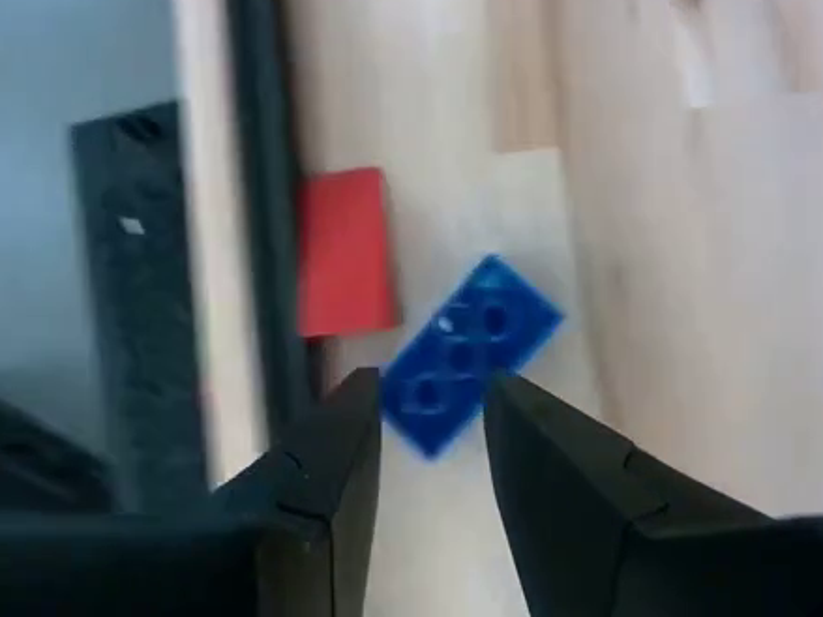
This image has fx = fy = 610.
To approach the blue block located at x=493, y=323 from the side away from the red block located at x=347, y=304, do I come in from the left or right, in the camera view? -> right
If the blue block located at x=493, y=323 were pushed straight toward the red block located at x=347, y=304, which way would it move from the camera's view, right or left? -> left
